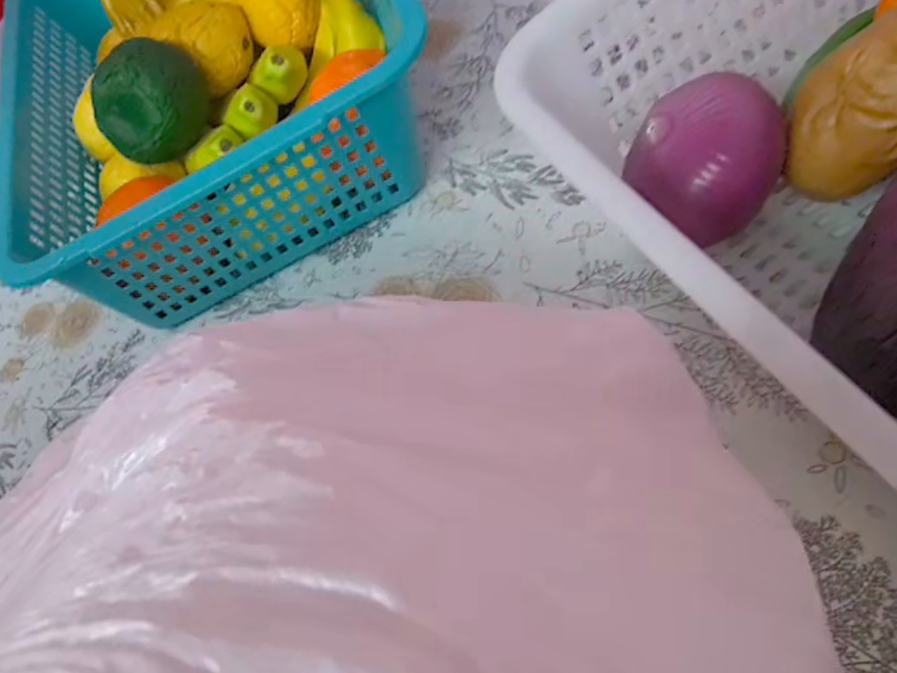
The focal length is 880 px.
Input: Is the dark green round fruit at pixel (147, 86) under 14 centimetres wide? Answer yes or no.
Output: Yes
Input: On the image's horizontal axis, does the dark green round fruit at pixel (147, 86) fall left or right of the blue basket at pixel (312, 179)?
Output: Left
